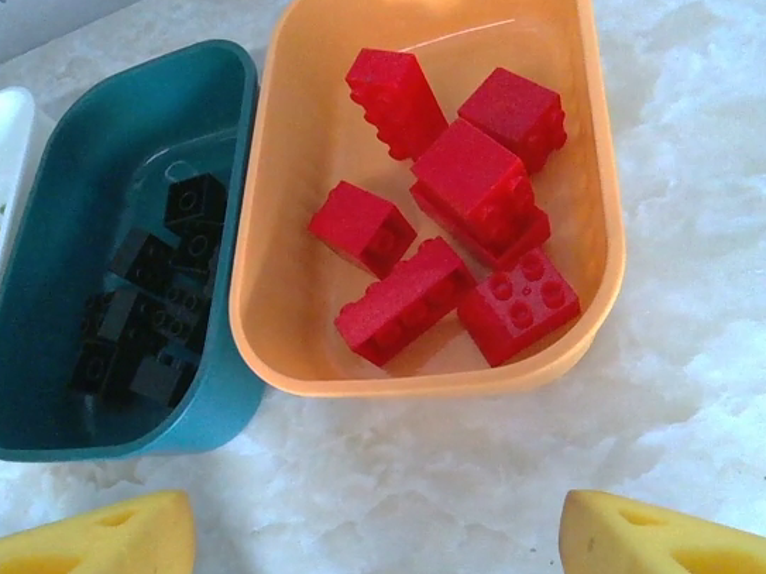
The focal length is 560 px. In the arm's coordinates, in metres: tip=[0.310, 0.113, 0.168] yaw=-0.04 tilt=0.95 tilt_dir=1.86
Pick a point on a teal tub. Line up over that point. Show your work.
Teal tub: at (79, 176)
Where the gripper would land: (535, 542)
Gap right in the image ~ -0.265 m
Gap up in the image ~ 0.230 m
Image right, in the arm's axes = (cos(yaw), sin(yaw)) = (cos(-0.04), sin(-0.04)) = (0.999, -0.040)
Image up, in the arm's axes = (-sin(yaw), cos(yaw)) = (0.040, 0.999)
Move = gap right * image right + gap up * image up = -0.265 * (0.999, -0.040) + 0.230 * (0.040, 0.999) = (-0.256, 0.240) m
Goal = tip + move = (0.310, 0.113) + (-0.256, 0.240) = (0.054, 0.353) m
Length of the move = sqrt((-0.256)**2 + 0.240**2) = 0.351 m
Already lined up (within 0.02 m)? 0.351 >= 0.02, so no
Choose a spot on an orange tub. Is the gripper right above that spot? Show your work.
Orange tub: at (418, 381)
Where the gripper would land: (535, 542)
Gap right in the image ~ -0.024 m
Gap up in the image ~ 0.052 m
Image right, in the arm's axes = (cos(yaw), sin(yaw)) = (cos(-0.04), sin(-0.04)) = (0.999, -0.040)
Image up, in the arm's axes = (-sin(yaw), cos(yaw)) = (0.040, 0.999)
Move = gap right * image right + gap up * image up = -0.024 * (0.999, -0.040) + 0.052 * (0.040, 0.999) = (-0.022, 0.053) m
Goal = tip + move = (0.310, 0.113) + (-0.022, 0.053) = (0.288, 0.166) m
Length of the move = sqrt((-0.022)**2 + 0.053**2) = 0.057 m
Lined up (within 0.02 m)? 0.057 >= 0.02, so no
